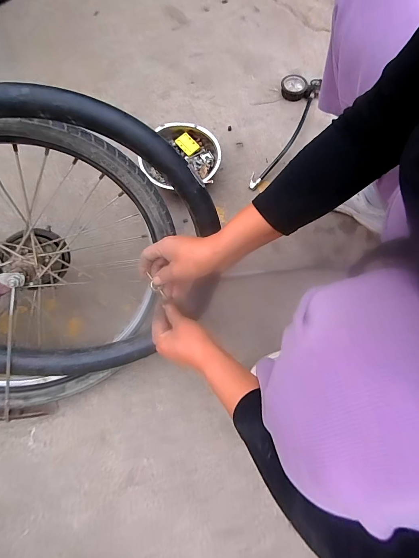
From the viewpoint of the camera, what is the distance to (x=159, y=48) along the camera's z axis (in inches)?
31.90

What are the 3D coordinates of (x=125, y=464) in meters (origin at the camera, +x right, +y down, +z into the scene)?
(-0.142, 0.310, 0.618)

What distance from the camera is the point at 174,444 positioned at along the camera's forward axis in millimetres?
623

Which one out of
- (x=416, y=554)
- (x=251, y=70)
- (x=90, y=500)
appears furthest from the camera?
(x=251, y=70)

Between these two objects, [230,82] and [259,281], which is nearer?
[259,281]

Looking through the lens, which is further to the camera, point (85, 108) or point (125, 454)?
point (125, 454)

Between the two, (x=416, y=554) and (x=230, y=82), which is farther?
(x=230, y=82)

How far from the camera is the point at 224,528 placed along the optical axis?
0.59 meters

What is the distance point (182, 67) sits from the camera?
0.78 metres

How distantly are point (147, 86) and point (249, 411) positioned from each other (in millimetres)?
832

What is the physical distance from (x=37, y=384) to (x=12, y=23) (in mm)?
1016

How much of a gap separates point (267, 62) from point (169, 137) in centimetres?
41.9

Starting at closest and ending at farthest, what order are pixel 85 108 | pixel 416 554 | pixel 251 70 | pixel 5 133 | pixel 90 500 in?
pixel 416 554, pixel 85 108, pixel 5 133, pixel 90 500, pixel 251 70

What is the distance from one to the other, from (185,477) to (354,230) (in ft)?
1.92

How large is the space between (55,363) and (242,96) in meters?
0.76

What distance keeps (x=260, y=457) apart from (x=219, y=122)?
726 mm

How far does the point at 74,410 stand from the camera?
630 mm

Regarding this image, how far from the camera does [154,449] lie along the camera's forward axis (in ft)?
2.04

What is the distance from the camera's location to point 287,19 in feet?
2.73

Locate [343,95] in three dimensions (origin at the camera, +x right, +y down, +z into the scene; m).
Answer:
(0.208, -0.285, 0.407)

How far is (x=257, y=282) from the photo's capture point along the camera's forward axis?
65.7 centimetres

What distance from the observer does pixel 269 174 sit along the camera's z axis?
0.70 metres

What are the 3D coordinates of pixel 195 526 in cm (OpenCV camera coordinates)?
(-1.8, 39.6, 59.9)
